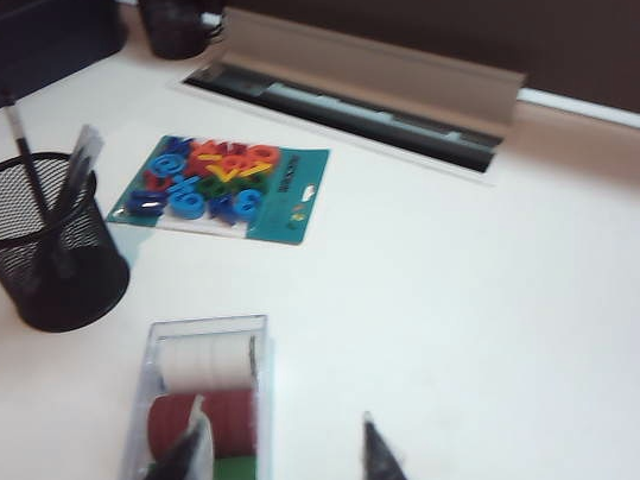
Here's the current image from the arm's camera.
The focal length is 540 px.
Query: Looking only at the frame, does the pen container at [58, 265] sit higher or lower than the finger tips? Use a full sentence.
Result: In the frame, the pen container at [58, 265] appears higher than the finger tips.
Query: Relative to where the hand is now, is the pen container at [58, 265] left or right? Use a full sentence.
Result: To grasp the pen container at [58, 265], the jaws have to slide left.
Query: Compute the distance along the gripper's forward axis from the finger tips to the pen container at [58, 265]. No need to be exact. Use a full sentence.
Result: The pen container at [58, 265] lies ahead of the gripper tips, along the gripper axis, by 22 cm.
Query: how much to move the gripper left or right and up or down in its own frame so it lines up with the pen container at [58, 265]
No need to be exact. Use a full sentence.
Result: The sideways and vertical offset from the gripper's axis to the pen container at [58, 265] is 18 cm left and 13 cm down.
